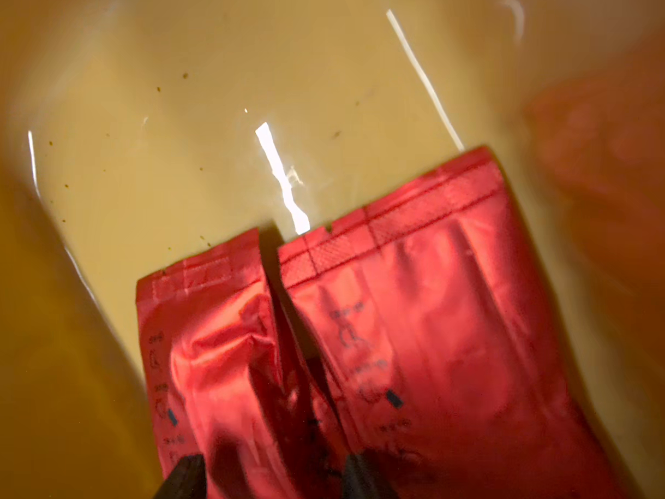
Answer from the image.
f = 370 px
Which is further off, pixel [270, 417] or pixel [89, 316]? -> pixel [89, 316]
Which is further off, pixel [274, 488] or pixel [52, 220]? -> pixel [52, 220]
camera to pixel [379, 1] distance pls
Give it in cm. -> 10.2 centimeters
